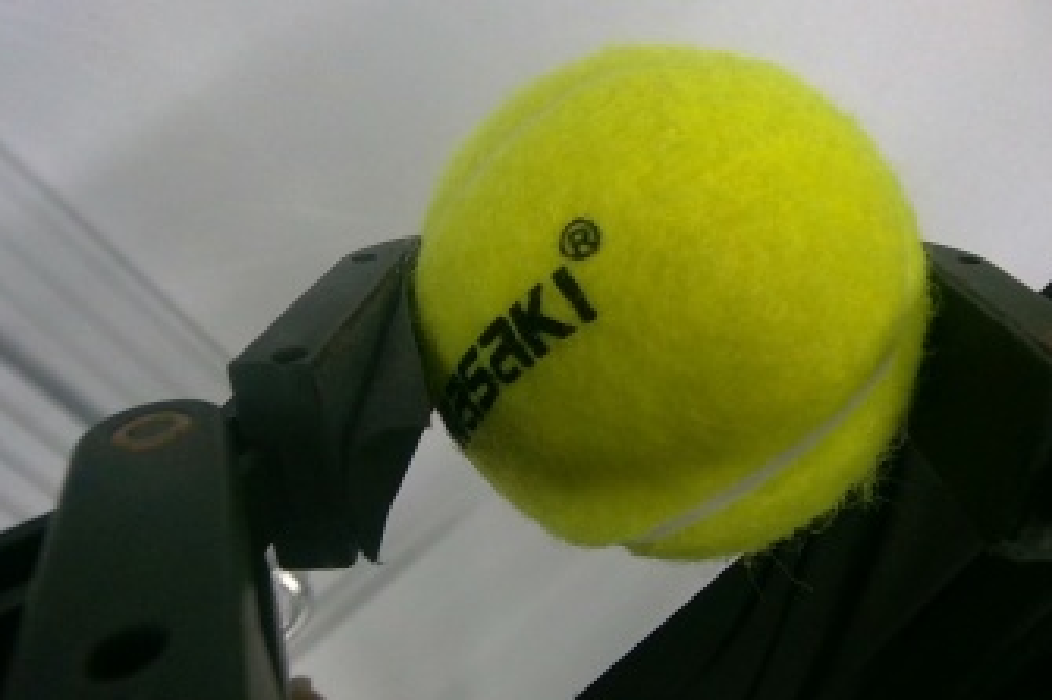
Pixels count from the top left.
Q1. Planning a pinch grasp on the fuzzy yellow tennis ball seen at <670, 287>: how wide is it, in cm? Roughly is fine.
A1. 7 centimetres

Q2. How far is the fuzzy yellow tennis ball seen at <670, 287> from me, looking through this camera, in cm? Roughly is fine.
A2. 8 centimetres

